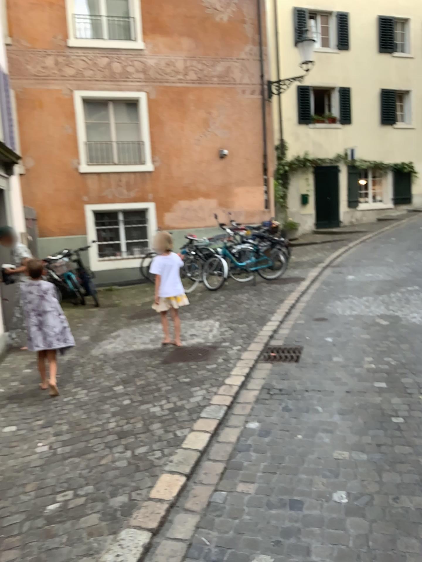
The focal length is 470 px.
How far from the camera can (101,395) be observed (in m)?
4.05

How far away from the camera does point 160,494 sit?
8.12ft

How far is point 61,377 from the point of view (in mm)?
4703

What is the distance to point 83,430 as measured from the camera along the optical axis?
3381 millimetres

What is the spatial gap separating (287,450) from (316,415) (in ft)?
1.66

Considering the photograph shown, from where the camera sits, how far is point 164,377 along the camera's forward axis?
168 inches

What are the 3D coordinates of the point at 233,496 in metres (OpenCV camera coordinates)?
(0.11, 1.14, 2.47)

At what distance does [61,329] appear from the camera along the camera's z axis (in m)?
4.43

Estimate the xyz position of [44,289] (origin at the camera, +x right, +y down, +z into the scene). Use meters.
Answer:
(-1.53, 0.10, 4.30)

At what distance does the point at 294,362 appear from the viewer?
4.38m

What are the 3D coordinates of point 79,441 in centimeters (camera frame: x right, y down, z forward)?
(-90, 110, 321)

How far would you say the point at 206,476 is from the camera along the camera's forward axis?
2666 mm

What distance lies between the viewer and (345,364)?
4203 mm

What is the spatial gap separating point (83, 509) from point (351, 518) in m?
1.34

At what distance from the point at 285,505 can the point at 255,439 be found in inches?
26.7

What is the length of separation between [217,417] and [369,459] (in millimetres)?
1081
